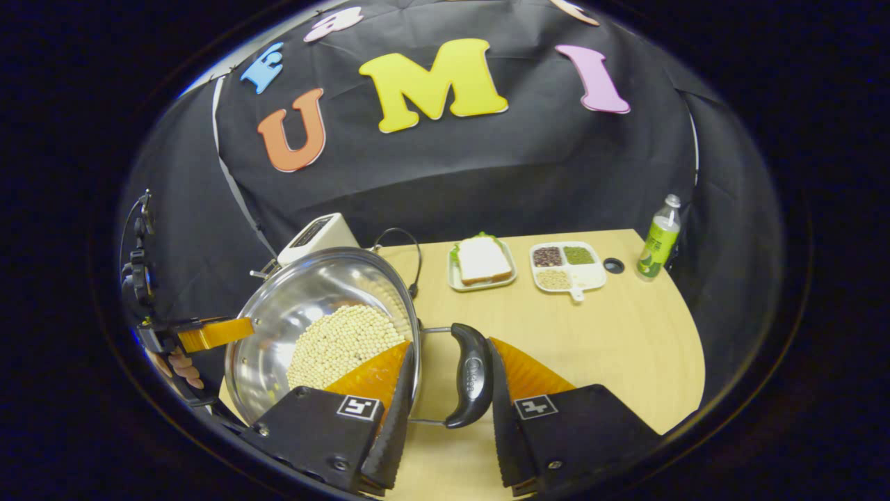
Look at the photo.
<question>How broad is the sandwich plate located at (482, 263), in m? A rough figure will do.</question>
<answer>I'd estimate 0.15 m.</answer>
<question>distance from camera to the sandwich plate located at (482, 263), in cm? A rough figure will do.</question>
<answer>I'd estimate 48 cm.</answer>
